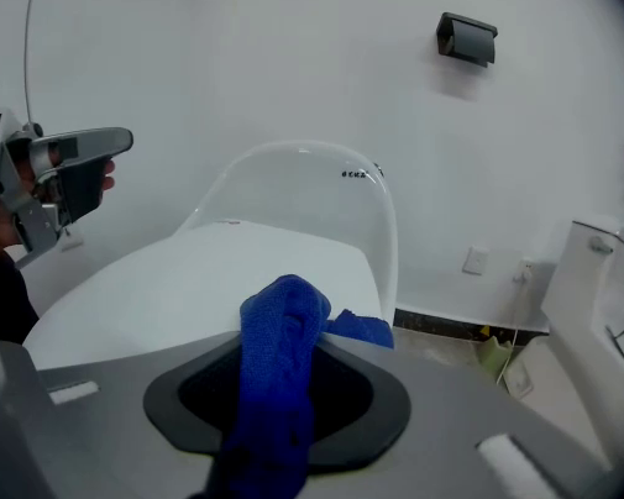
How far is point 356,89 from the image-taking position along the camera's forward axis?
1.557 feet

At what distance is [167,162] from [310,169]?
0.73 m

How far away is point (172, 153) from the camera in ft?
2.07

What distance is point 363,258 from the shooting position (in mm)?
288

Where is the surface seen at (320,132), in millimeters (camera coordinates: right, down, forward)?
(39, -387, 560)

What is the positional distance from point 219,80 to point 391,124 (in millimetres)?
707

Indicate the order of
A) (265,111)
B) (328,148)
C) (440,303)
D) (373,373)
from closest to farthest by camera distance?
(373,373)
(328,148)
(265,111)
(440,303)

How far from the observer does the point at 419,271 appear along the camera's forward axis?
0.65 meters

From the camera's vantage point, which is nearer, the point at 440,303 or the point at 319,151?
the point at 319,151

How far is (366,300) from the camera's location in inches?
8.62

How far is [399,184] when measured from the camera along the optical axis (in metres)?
0.56

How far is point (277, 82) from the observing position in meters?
0.51

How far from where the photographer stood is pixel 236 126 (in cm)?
61.7

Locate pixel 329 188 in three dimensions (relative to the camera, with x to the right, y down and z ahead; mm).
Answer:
(35, -116, 347)

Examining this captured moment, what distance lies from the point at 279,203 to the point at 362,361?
35.2 cm

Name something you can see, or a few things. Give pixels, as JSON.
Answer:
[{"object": "cloth", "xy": [279, 373]}]

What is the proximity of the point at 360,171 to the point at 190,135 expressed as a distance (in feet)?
2.71

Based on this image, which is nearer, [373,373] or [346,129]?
[373,373]
